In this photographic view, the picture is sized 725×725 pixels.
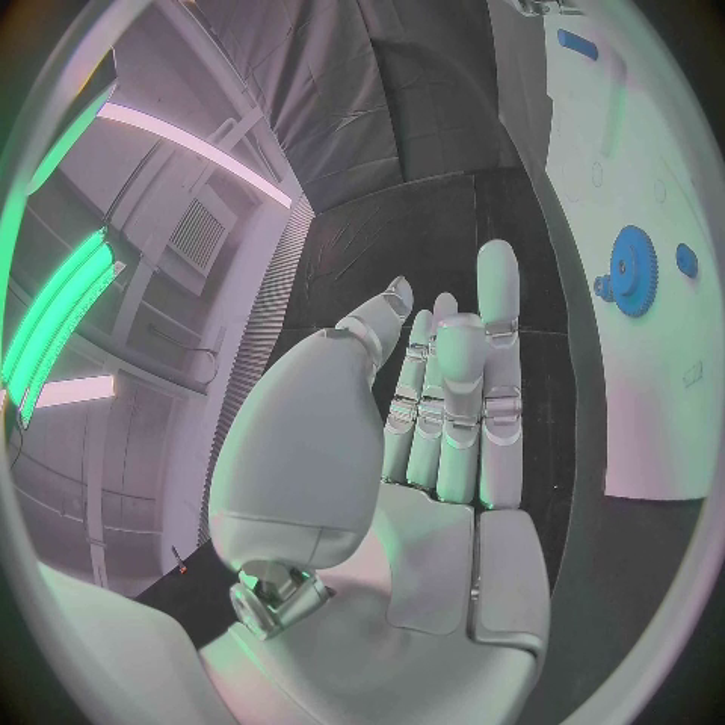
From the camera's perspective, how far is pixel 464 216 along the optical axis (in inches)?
27.48

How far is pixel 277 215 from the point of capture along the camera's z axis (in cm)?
196.7

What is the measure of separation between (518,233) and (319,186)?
1.141 m

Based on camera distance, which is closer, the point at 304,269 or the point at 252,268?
the point at 304,269

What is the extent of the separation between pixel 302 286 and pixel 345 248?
1.059ft

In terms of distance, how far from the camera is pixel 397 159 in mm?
827

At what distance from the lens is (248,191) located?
2.256 m

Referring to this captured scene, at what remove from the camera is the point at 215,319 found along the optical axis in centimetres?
193.7

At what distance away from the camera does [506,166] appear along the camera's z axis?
617mm

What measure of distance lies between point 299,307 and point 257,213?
74.87 inches

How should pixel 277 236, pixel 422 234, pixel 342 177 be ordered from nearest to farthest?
pixel 422 234
pixel 342 177
pixel 277 236

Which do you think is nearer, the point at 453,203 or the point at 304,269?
the point at 453,203

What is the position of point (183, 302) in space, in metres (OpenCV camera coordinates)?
(-2.105, -0.568, 1.804)

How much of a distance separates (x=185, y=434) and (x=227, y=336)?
957mm

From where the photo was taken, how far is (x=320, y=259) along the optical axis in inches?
44.91

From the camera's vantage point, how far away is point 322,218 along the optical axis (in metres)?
1.253

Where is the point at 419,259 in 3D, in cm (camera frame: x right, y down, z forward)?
(21.1, -33.6, 77.2)
